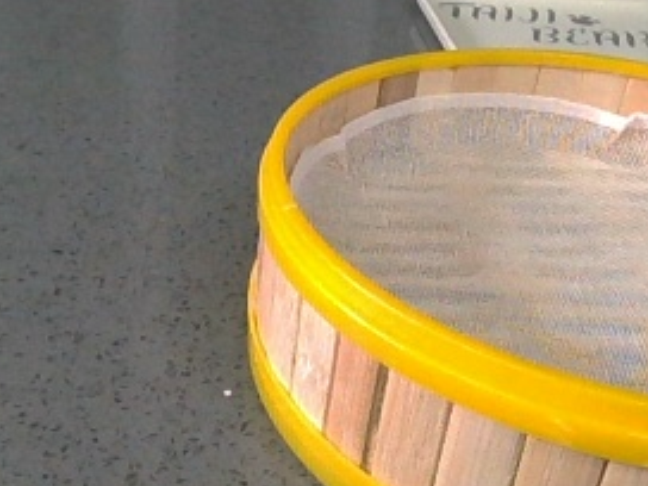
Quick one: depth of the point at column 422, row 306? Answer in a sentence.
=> From where the picture was taken, the point at column 422, row 306 is about 29.6cm away.
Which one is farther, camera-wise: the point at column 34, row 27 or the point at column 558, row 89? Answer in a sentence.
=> Of the point at column 34, row 27 and the point at column 558, row 89, the more distant from the viewpoint is the point at column 34, row 27.
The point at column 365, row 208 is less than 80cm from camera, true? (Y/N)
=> Y
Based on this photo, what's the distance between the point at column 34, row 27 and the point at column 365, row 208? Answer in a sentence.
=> The 3D distance between the point at column 34, row 27 and the point at column 365, row 208 comes to 31.7cm.
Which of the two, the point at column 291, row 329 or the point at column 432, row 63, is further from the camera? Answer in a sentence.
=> Checking the point at column 291, row 329 against the point at column 432, row 63, the farther from the camera turns out to be the point at column 432, row 63.
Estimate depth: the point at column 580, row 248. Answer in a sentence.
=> In this image, the depth of the point at column 580, row 248 is roughly 33.7cm.
